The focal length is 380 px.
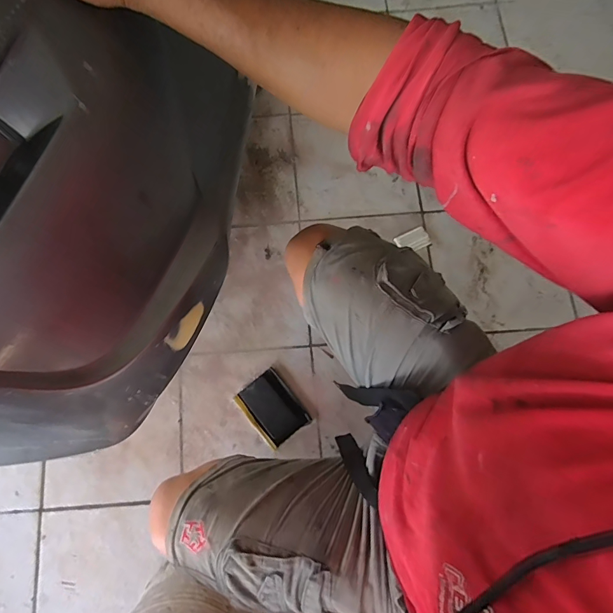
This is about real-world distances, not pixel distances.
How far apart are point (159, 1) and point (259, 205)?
25.07 inches

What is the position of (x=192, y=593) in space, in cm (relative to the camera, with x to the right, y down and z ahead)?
(-18.5, 45.2, 62.0)

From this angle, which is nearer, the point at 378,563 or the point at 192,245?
the point at 192,245

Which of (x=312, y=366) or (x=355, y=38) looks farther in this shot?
(x=312, y=366)

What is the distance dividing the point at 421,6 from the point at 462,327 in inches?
38.08

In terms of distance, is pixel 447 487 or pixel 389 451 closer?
pixel 447 487

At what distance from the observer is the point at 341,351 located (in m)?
0.611

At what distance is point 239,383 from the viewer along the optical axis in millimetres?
840

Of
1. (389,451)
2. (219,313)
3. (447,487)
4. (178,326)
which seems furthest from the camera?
(219,313)

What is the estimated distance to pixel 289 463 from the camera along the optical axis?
1.939 ft

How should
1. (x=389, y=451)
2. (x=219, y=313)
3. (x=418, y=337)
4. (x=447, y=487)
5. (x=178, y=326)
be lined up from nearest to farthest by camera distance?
(x=447, y=487)
(x=178, y=326)
(x=389, y=451)
(x=418, y=337)
(x=219, y=313)

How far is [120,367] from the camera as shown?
37.5cm

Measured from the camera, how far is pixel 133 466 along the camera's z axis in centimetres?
80.8

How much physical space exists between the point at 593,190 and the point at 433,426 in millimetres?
265

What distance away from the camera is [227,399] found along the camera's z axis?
2.744ft

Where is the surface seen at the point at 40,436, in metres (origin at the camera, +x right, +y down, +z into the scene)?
(-0.267, 0.129, 0.362)

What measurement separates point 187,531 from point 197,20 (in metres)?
0.597

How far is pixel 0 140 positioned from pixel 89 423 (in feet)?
0.945

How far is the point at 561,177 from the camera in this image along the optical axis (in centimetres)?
23.3

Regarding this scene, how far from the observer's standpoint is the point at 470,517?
299 mm

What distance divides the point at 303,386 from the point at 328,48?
0.702m

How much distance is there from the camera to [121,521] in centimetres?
78.4

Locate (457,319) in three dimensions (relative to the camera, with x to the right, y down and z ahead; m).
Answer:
(0.205, 0.016, 0.556)
